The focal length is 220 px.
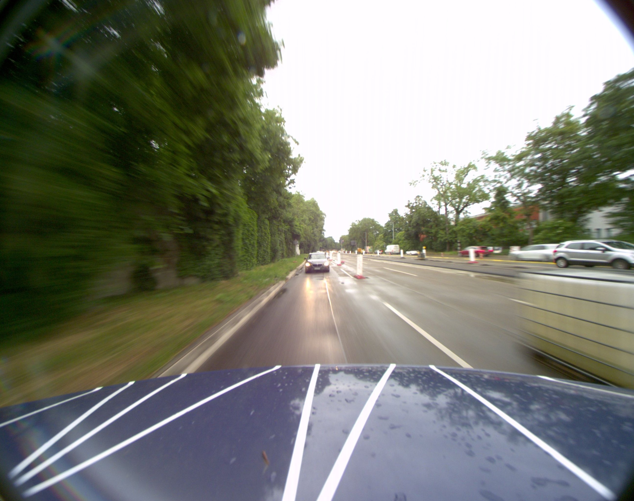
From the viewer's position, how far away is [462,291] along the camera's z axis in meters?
8.40

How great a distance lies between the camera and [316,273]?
627 inches

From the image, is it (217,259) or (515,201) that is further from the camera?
(515,201)

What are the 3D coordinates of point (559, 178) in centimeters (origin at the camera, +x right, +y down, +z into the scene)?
(2465, -757, 2275)

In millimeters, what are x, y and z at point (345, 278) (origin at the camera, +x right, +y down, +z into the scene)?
(1642, 1533, 13365)

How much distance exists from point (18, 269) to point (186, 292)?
636cm

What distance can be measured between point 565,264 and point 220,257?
19284mm

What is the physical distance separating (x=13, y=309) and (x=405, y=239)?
65.1m

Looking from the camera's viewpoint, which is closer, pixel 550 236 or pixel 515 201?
pixel 550 236

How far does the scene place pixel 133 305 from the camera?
21.9 ft

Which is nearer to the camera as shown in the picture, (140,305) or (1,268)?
(1,268)

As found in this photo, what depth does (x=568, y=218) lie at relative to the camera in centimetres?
2266

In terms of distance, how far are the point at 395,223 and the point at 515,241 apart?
4317 cm

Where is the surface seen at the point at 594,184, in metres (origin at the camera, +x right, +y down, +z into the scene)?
(25.86, -6.37, 20.81)

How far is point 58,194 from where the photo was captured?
2.83 metres

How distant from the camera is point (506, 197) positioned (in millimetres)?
30005

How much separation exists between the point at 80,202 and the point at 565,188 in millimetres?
34582

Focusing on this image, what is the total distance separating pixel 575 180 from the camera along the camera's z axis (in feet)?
71.2

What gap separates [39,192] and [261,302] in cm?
511

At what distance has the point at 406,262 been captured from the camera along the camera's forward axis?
25.0 metres

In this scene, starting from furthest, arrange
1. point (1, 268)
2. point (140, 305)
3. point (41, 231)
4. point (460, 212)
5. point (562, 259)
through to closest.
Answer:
1. point (460, 212)
2. point (562, 259)
3. point (140, 305)
4. point (41, 231)
5. point (1, 268)

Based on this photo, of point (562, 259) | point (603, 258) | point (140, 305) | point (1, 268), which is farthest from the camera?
point (562, 259)

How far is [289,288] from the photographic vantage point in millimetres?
10184
